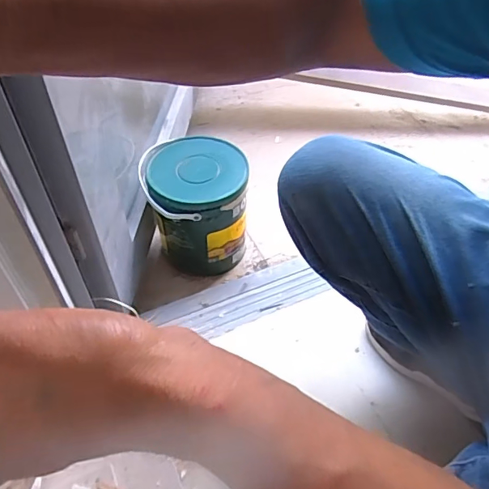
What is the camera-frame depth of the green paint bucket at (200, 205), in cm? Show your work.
Edge pixels: (197, 135), (197, 276)
Real size across the line of sight ~ 25.7 cm
Apparent size = 276 - 135 = 141 px
Focal length ~ 460 px
Distance from the camera = focal length * real size / apparent size = 460 * 25.7 / 141 = 83.8 cm
